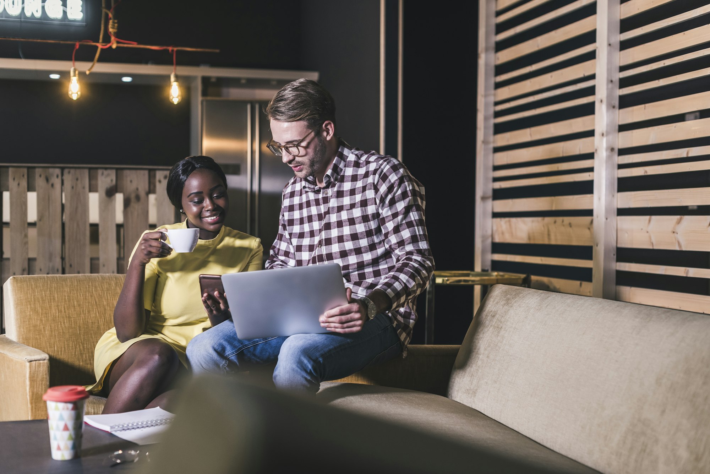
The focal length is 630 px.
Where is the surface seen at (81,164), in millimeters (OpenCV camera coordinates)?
(-2455, -647, 5637)

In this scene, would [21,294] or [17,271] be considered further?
[17,271]

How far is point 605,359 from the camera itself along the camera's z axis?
1.42 m

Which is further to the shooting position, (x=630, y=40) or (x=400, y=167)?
(x=630, y=40)

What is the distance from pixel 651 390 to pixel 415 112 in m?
2.88

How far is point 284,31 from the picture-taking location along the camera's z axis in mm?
6574

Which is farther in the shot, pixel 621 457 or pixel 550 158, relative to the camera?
pixel 550 158

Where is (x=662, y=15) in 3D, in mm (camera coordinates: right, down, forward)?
(1276, -920, 2604)

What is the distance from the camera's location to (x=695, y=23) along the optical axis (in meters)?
2.44

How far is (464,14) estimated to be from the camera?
3947mm

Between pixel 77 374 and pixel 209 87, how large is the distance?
13.9 feet

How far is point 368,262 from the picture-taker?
6.91 ft

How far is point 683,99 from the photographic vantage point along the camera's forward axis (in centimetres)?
246

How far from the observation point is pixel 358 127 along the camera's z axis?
186 inches

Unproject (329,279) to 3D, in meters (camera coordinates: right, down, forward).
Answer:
(-0.07, 0.11, 1.68)

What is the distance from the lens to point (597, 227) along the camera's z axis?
2.85m

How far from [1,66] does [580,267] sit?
202 inches

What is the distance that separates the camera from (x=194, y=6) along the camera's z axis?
6316 mm

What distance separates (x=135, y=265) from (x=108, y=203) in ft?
10.9

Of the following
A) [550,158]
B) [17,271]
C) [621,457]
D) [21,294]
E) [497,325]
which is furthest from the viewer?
[17,271]

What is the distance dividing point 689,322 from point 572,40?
224 centimetres

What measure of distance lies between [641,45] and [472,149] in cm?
143

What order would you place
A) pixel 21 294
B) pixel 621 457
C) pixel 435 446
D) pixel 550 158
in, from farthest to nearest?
1. pixel 550 158
2. pixel 21 294
3. pixel 621 457
4. pixel 435 446
